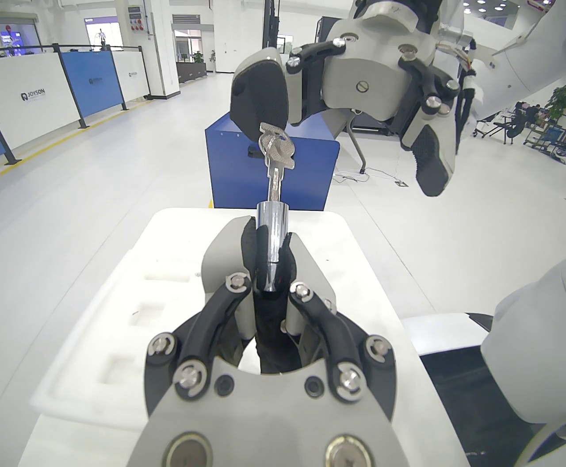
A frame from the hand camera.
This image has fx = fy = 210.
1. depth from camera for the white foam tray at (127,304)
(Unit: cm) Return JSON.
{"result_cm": 37.1}
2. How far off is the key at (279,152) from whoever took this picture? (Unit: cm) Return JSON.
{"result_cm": 13.7}
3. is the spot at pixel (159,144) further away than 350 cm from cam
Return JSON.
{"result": false}
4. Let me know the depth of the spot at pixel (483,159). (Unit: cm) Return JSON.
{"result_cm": 342.1}
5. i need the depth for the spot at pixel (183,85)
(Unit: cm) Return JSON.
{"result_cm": 635.3}
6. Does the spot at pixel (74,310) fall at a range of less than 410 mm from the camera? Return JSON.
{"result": false}
